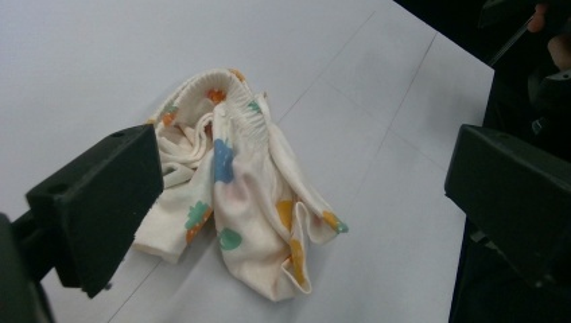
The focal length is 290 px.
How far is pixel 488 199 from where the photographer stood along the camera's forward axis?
0.072 m

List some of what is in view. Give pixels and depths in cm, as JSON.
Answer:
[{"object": "ribbed hem", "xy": [232, 98], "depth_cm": 19.6}]

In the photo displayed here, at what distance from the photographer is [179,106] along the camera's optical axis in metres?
0.199

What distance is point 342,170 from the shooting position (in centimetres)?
26.0

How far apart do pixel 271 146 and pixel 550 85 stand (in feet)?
0.720

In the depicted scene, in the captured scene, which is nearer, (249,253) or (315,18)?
(249,253)

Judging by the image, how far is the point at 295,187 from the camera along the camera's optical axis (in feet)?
0.606

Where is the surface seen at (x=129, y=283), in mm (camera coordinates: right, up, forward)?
(-90, -70, 167)

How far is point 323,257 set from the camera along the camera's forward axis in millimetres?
216

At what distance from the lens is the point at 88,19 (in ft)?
0.809

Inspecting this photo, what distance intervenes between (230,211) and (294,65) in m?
0.190

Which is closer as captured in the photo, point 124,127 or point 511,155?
point 511,155

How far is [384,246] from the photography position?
23.8 cm

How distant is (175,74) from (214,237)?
142 mm

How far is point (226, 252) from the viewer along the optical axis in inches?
6.87

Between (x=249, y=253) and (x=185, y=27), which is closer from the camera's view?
(x=249, y=253)

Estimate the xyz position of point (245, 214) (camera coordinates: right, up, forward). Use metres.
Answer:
(-0.023, -0.031, 0.173)

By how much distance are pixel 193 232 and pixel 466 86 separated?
0.409 metres
